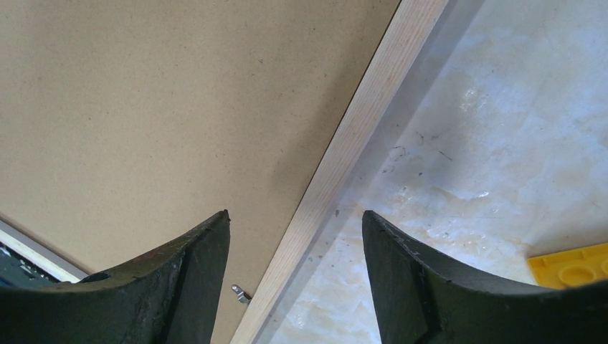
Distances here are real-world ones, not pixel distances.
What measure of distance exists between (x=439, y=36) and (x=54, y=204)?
31.2 centimetres

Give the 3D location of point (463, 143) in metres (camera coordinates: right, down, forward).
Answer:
(0.076, -0.015, 0.148)

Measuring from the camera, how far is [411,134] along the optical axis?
15.3cm

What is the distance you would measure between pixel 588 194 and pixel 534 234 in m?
0.029

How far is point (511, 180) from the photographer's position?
5.81 inches

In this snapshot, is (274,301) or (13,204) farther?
(13,204)

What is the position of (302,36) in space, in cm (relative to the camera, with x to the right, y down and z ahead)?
(-0.1, -6.4, 14.3)

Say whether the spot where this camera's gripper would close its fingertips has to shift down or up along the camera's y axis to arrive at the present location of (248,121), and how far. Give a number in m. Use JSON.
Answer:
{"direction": "up", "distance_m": 0.049}

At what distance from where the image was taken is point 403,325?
0.091m

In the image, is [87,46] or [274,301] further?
[274,301]

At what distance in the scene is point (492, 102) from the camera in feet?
0.449

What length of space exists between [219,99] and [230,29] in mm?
36

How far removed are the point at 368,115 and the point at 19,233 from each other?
34.8 cm

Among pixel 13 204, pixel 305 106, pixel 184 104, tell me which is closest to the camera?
pixel 305 106

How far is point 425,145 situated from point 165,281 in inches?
5.07

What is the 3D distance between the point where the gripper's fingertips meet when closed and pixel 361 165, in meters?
0.047

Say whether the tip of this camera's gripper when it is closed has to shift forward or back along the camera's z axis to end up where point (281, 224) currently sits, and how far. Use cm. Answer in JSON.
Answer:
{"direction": "forward", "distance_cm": 4.1}

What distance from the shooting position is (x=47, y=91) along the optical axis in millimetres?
208

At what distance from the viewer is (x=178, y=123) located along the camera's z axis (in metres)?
0.183

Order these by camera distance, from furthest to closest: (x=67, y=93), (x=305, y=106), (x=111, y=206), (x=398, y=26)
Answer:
(x=111, y=206), (x=67, y=93), (x=305, y=106), (x=398, y=26)

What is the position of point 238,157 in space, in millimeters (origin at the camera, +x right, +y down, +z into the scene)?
(-38, -10, 180)

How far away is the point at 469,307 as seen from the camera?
0.056 metres

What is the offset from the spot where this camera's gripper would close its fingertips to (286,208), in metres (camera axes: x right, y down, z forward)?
(-0.007, 0.000, 0.035)

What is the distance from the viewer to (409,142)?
0.156m

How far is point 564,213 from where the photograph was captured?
146 millimetres

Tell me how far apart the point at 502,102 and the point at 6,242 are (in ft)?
1.538

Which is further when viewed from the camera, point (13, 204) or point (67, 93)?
point (13, 204)
